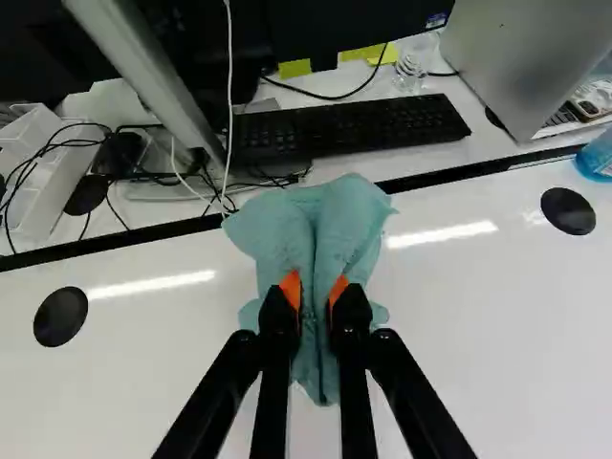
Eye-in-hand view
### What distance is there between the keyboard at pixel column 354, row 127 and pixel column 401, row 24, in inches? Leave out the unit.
5.9

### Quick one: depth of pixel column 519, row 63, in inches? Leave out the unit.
14.4

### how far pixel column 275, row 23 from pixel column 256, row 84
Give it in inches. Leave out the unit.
9.6

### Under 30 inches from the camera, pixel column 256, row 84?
Yes.

